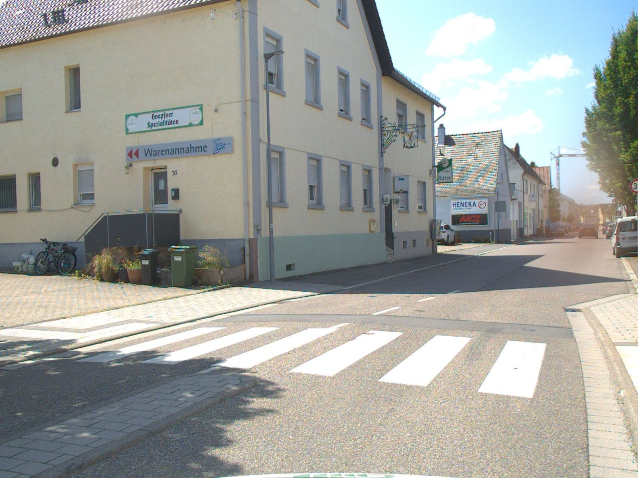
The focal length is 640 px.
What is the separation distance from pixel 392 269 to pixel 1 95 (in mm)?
15432

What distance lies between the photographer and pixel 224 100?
61.8 ft

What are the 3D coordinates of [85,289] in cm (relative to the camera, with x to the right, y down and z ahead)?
(-625, 130, 1714)

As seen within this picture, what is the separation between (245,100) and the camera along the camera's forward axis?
1848 cm

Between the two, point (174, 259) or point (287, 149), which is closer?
point (174, 259)

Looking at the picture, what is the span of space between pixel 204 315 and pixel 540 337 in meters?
6.18

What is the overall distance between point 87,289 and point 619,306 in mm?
12867

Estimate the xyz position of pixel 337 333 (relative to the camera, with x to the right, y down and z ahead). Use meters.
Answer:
(0.27, 1.30, 9.28)

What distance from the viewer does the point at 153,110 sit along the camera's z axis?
65.6 feet

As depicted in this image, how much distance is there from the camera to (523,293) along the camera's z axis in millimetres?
14765

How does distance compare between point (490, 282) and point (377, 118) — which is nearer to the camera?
point (490, 282)

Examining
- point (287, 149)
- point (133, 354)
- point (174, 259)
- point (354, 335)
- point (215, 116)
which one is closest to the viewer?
point (133, 354)

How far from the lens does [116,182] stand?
20.7 metres

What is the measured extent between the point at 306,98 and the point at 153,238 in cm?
709

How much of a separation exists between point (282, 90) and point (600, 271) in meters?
11.5

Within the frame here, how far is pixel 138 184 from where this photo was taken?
20.2 metres

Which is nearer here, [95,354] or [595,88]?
[95,354]

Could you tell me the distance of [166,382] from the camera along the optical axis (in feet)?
21.3

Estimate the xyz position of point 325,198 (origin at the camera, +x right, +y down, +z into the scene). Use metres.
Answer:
(0.25, -1.36, 22.96)

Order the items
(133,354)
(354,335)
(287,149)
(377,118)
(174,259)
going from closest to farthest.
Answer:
1. (133,354)
2. (354,335)
3. (174,259)
4. (287,149)
5. (377,118)

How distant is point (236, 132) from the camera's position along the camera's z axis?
1862 cm

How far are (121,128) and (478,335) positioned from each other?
15.0 m

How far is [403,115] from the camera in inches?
1250
